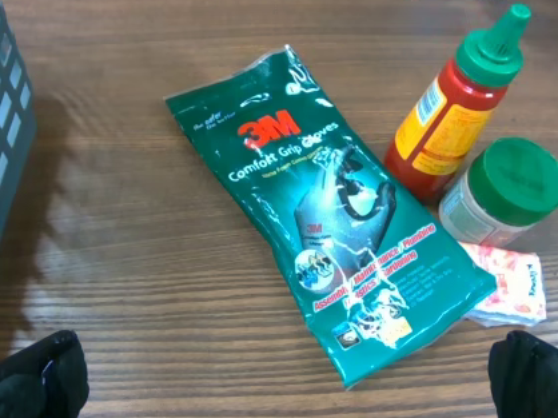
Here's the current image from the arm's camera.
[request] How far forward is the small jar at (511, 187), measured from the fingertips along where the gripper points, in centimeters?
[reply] Measured along the approach axis, the fingertips are short of the small jar at (511, 187) by 21.1 cm.
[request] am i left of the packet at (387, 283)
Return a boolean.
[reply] true
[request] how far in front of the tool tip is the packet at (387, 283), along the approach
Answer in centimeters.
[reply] Depth-wise, along the approach, the packet at (387, 283) lies in front of the fingers by 18.9 cm.
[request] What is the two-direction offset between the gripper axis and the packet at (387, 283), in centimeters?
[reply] The alignment correction needed for the packet at (387, 283) in the gripper's own frame is 6.8 cm to the right and 12.3 cm down.
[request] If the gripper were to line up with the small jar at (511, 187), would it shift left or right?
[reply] Measured against the claw, the small jar at (511, 187) lies right.
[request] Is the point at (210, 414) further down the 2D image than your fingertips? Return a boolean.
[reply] True.
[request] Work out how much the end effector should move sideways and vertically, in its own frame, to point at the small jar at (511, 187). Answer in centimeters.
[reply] In the end effector's frame, pointing the fingers straight at the small jar at (511, 187) calls for a shift of 15.5 cm to the right and 5.6 cm down.
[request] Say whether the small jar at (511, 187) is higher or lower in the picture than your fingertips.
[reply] The small jar at (511, 187) is higher in the picture.
